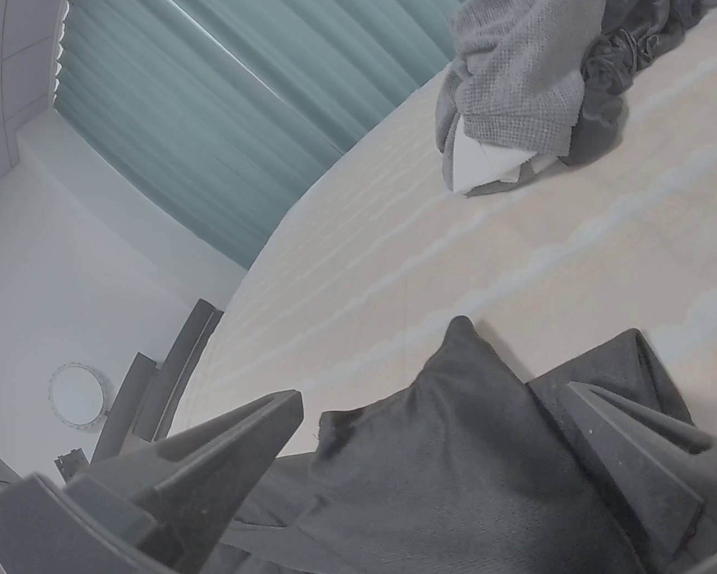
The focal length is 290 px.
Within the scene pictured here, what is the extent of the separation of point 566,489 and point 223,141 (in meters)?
2.081

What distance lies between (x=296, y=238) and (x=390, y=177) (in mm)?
437

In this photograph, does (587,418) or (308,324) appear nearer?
(587,418)

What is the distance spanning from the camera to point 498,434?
0.356ft

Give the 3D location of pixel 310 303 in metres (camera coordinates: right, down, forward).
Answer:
(-0.070, 0.025, 0.426)

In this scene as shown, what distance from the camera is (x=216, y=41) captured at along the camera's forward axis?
3.828 feet

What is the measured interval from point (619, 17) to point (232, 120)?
74.31 inches

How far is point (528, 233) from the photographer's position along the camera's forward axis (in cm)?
16.5

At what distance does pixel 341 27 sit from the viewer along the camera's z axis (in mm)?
1026

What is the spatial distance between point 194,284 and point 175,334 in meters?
0.441

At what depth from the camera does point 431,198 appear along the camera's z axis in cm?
30.4

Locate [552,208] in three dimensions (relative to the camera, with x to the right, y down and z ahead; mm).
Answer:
(129, -51, 157)

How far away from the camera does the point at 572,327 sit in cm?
11.4

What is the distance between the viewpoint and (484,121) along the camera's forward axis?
166 millimetres

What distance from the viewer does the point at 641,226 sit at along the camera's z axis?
0.099 metres

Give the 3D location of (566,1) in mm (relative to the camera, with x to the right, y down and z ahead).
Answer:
(138, -205, 107)

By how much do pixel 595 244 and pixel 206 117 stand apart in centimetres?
205.5

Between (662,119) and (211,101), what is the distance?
1.996 meters

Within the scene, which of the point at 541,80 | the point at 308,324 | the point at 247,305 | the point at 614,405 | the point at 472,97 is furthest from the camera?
the point at 247,305

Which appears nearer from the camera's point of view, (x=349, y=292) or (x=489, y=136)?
(x=489, y=136)

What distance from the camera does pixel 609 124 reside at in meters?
0.122

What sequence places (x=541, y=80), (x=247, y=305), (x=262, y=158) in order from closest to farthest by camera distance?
(x=541, y=80), (x=247, y=305), (x=262, y=158)
